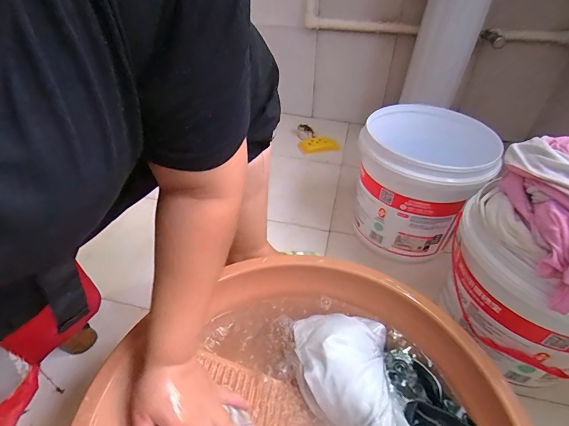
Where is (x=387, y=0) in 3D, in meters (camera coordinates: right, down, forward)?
(0.325, -0.673, 1.084)

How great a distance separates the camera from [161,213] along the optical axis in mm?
358

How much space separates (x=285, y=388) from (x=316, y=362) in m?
0.058

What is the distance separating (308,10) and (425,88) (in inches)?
17.62

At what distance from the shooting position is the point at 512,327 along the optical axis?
478 mm

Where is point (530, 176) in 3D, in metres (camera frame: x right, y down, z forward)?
(0.300, -0.045, 0.417)

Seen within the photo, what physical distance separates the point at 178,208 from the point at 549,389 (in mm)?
632

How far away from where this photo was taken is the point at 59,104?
0.164 m

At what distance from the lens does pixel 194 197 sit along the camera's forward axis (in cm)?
33.5

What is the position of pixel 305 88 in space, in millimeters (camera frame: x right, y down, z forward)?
(75, -458, 1251)

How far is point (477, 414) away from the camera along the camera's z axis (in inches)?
16.51

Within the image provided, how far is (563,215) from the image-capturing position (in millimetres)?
376

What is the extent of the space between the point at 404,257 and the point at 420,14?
0.699m

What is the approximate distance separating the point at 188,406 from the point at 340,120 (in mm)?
1094

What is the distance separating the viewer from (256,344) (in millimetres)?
497

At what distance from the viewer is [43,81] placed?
0.515ft

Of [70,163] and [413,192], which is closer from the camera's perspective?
[70,163]

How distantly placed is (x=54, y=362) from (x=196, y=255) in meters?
0.404

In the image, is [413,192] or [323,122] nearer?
[413,192]

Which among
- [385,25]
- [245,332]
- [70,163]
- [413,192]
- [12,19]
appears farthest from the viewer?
[385,25]

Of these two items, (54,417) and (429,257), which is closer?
(54,417)

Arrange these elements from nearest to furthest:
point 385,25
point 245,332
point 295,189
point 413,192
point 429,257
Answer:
1. point 245,332
2. point 413,192
3. point 429,257
4. point 295,189
5. point 385,25

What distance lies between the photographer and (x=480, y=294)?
502 mm
